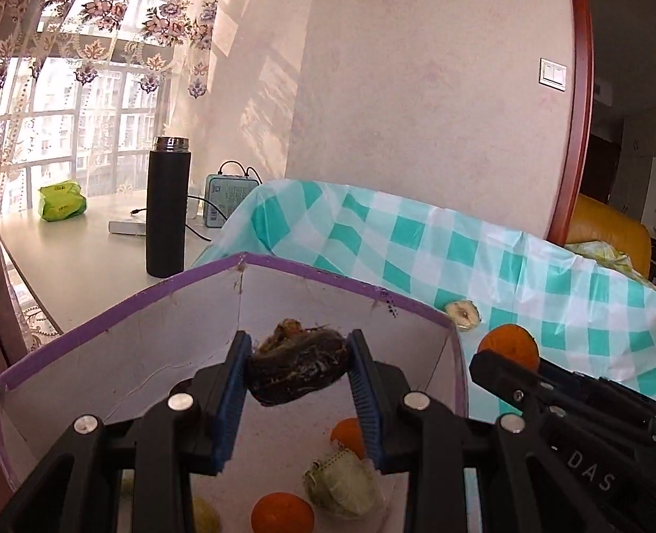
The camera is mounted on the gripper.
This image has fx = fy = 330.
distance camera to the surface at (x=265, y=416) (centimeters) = 29.6
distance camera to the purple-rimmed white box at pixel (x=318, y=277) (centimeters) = 35.6
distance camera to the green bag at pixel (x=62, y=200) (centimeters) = 60.3
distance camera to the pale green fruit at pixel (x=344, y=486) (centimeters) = 19.7
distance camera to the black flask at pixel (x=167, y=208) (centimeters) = 44.0
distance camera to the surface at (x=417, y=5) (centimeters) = 79.1
